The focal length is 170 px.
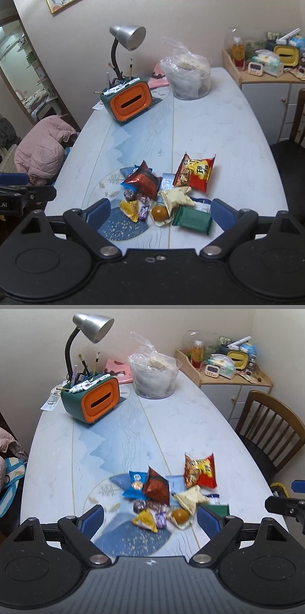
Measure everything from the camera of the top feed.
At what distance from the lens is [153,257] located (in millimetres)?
53

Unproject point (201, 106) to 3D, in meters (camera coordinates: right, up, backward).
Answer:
(0.202, 0.192, -0.687)

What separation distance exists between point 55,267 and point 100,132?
0.774 metres

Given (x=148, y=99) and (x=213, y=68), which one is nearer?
(x=148, y=99)

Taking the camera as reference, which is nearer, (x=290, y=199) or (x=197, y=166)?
(x=197, y=166)

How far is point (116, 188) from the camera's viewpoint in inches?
20.84

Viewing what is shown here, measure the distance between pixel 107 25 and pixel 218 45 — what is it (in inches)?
27.14

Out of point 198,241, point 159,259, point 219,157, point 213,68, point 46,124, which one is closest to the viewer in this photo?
point 159,259

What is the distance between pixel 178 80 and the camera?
0.693 meters

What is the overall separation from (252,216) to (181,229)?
344 millimetres

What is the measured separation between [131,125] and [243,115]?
17.97 inches

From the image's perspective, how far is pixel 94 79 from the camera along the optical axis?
44.78 inches

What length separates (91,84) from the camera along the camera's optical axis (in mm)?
1172

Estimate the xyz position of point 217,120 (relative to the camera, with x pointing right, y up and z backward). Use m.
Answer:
(0.237, 0.120, -0.605)

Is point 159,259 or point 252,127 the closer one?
point 159,259

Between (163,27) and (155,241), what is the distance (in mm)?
1058

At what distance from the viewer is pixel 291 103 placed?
70.4cm

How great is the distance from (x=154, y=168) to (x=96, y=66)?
91.8 cm

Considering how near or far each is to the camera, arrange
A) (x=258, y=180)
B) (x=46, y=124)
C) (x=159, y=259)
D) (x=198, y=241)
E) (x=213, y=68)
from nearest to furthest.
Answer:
(x=159, y=259), (x=198, y=241), (x=258, y=180), (x=213, y=68), (x=46, y=124)

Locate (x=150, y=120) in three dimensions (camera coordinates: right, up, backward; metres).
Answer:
(-0.010, 0.136, -0.723)

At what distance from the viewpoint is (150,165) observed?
0.556m

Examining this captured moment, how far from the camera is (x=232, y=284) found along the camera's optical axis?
37mm

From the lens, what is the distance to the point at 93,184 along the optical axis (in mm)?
569
